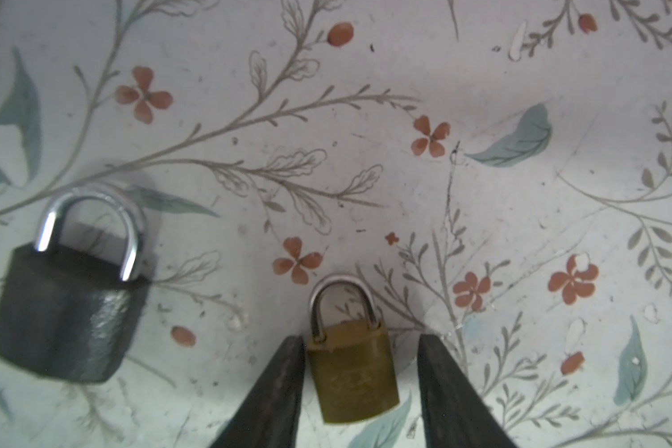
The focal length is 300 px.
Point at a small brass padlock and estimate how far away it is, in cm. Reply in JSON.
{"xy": [347, 349], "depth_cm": 8.9}
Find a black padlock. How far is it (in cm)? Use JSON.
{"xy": [73, 299], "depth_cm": 8.0}
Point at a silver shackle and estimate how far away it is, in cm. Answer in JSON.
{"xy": [106, 192], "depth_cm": 8.6}
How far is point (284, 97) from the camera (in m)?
0.09
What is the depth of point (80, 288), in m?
0.08
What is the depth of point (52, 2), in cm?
8.0
